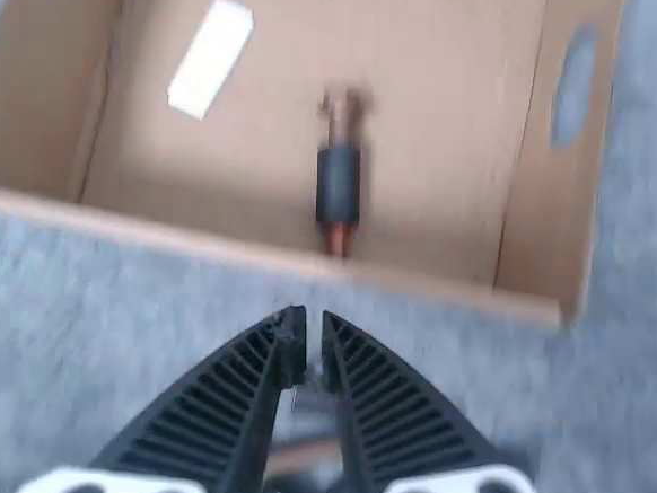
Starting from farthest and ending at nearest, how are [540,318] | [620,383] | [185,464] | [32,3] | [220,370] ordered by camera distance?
[620,383] > [32,3] > [540,318] > [220,370] > [185,464]

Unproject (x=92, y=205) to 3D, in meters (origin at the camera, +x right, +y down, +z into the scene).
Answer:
(-0.100, -0.017, 0.221)

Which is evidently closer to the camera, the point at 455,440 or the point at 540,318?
the point at 455,440

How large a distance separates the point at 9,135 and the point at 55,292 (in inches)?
2.88

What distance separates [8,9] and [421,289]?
160 mm

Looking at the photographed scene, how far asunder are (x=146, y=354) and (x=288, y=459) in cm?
7.4

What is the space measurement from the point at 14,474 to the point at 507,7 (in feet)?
0.97

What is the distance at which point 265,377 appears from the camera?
0.11 meters

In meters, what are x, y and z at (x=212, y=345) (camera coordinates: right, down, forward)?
(-0.049, 0.042, 0.219)

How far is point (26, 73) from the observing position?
179 mm

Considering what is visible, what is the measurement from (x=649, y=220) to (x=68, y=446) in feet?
0.88

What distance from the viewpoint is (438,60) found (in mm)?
228

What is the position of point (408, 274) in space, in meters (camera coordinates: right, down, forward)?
(0.034, 0.012, 0.218)

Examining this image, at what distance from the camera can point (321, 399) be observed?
0.20 meters

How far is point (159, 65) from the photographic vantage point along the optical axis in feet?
0.74

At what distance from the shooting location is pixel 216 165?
8.78 inches

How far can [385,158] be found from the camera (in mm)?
223

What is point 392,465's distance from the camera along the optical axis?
0.09 metres

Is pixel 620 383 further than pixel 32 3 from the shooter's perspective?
Yes

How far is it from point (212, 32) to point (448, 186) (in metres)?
0.12

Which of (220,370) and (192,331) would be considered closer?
(220,370)

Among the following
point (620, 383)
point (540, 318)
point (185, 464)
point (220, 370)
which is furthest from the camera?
point (620, 383)

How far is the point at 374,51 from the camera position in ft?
0.75
